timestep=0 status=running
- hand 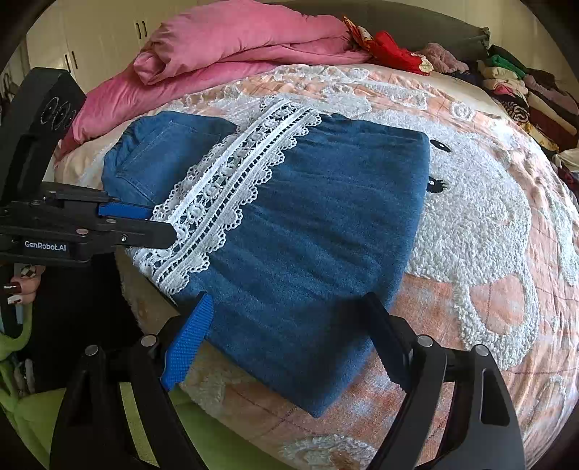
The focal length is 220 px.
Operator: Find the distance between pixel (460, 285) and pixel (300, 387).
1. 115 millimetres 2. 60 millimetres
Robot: 1
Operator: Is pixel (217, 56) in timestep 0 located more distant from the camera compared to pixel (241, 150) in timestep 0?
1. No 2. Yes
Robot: 2
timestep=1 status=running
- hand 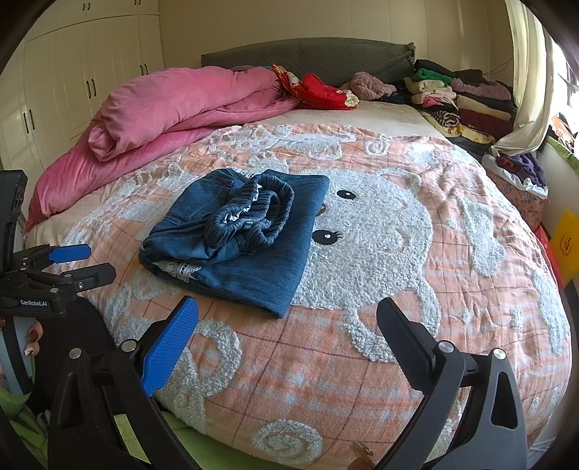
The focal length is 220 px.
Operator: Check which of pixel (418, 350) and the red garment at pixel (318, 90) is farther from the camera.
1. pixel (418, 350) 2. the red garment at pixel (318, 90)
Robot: 2
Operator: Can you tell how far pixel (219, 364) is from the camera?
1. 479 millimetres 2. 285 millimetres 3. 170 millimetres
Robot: 3
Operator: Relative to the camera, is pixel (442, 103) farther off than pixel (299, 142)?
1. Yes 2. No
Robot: 1
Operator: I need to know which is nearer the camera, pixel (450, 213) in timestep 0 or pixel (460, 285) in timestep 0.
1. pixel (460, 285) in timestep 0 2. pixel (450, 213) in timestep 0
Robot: 1
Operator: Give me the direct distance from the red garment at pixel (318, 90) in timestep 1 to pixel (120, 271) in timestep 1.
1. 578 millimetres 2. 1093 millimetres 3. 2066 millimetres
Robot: 2
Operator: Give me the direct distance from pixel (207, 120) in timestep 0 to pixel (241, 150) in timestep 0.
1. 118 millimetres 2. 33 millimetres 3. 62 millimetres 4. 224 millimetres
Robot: 1
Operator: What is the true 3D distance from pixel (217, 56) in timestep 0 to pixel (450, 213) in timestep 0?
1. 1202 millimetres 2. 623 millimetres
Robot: 2
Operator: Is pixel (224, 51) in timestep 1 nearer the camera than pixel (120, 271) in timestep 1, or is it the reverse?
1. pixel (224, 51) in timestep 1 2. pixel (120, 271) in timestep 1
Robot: 2
